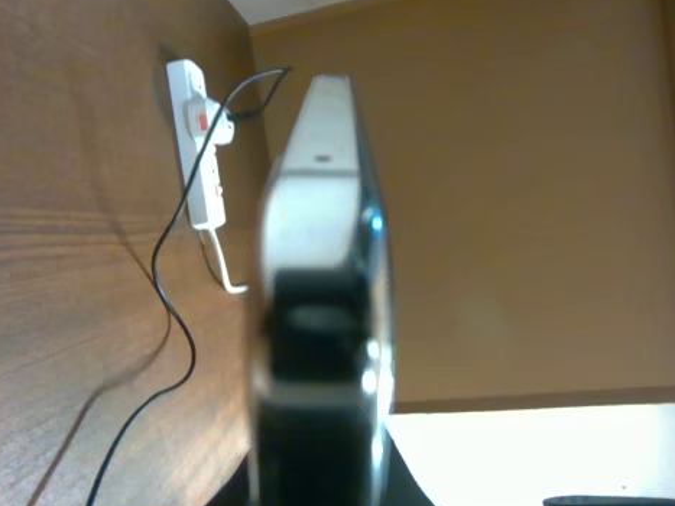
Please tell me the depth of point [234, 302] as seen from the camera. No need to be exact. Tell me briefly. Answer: About 67 centimetres from the camera.
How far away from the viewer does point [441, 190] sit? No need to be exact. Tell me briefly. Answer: 89 centimetres, roughly.
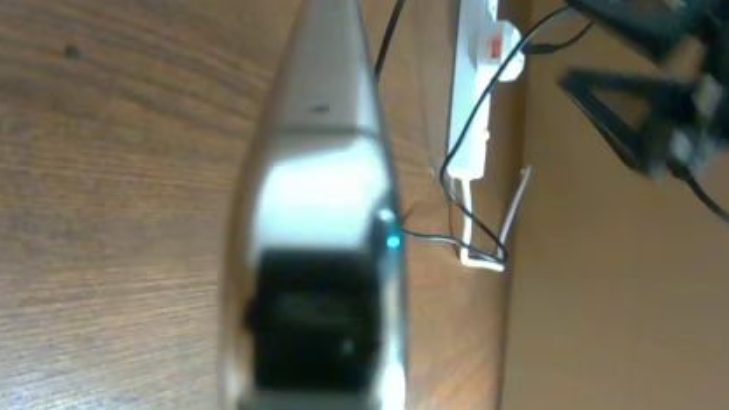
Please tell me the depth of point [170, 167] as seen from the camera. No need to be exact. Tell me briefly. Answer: About 23 centimetres from the camera.
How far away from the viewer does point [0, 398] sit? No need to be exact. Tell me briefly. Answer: 17 centimetres, roughly.
